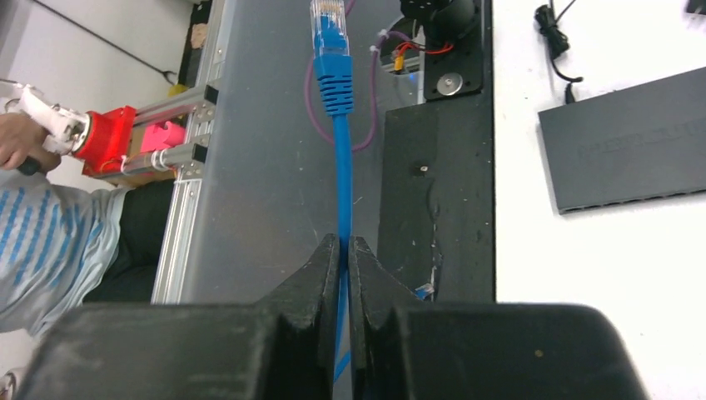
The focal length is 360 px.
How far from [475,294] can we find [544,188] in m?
0.125

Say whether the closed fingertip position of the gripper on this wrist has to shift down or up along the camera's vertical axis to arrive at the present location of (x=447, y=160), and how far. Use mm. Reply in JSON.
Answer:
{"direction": "up", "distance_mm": 63}

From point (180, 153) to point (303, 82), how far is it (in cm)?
28.5

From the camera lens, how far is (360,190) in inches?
18.55

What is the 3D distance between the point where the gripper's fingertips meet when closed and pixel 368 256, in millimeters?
32

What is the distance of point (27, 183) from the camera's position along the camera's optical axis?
793 mm

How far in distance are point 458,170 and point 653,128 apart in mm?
173

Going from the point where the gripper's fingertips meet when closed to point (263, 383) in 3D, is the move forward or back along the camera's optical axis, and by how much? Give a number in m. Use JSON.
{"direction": "back", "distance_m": 0.111}

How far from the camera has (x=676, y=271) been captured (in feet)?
0.945

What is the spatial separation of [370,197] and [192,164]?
0.388 m

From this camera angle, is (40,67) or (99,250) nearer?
(99,250)

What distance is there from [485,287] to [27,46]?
225.6cm

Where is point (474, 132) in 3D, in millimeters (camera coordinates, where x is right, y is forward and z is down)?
(140, 409, -76)

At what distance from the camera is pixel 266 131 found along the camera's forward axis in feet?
1.983

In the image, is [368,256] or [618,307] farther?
[618,307]

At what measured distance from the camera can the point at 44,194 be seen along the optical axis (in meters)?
0.814

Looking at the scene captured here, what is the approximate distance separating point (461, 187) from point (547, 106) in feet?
0.393

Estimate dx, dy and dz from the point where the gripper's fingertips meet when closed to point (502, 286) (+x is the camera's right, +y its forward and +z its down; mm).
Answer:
(153, 205, 67)

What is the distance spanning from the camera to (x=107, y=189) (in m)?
1.023

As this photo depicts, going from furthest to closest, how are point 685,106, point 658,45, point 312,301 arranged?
point 658,45, point 685,106, point 312,301

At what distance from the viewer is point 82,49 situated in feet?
6.096

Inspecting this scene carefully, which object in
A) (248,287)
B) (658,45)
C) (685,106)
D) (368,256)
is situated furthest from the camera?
(248,287)

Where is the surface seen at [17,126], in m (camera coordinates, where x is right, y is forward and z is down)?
(-0.671, 0.719, -0.147)

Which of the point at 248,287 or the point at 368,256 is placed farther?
the point at 248,287

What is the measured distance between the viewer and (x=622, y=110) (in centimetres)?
31.4

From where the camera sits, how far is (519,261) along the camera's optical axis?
1.152ft

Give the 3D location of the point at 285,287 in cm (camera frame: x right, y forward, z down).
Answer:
(-1.6, 9.1, 2.2)
